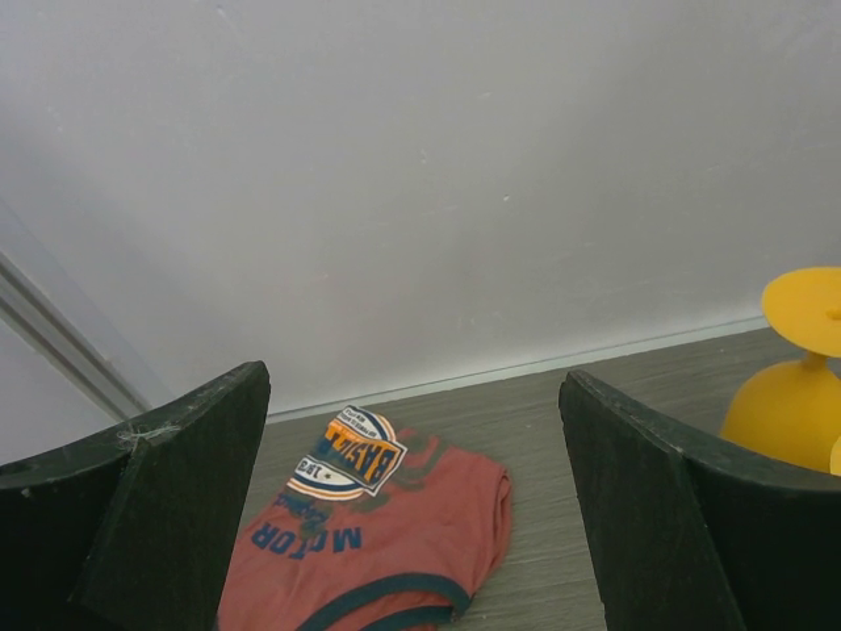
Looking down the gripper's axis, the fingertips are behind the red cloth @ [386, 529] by 7.9 centimetres.
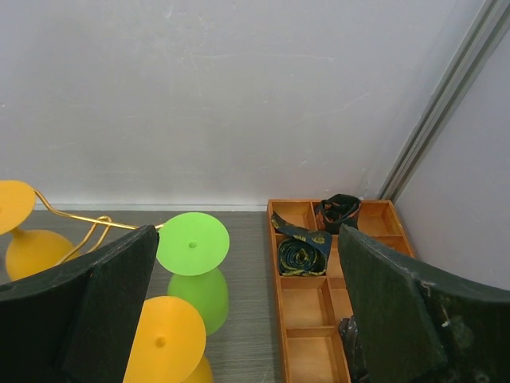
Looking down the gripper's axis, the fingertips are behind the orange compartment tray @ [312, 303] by 12.2 centimetres.
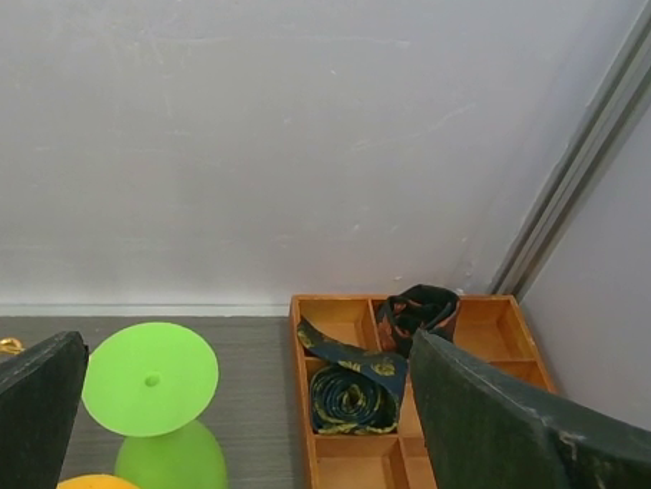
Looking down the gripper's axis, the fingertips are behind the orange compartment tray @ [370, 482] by 11.4 centimetres.
